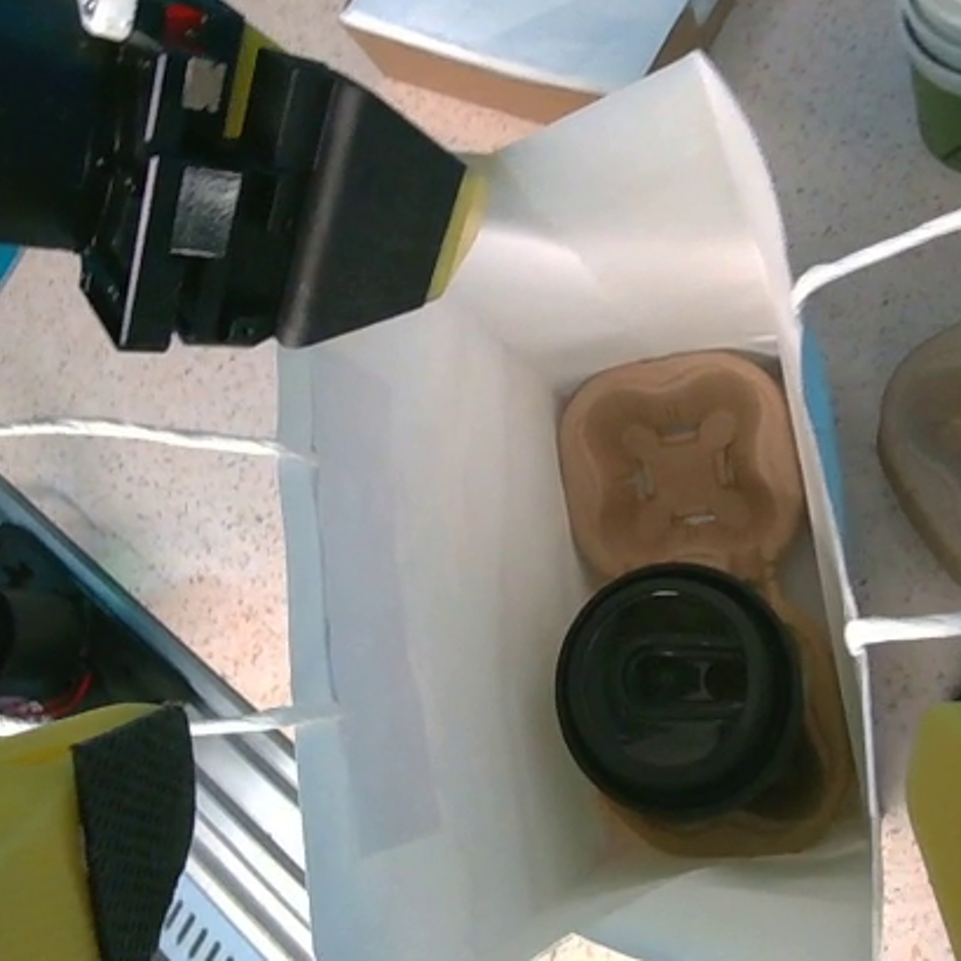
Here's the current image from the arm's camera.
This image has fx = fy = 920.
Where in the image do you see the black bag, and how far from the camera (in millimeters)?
black bag not found
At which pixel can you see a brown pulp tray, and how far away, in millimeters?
690,469, 456 millimetres
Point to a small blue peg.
can't see any small blue peg
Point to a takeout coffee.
678,690
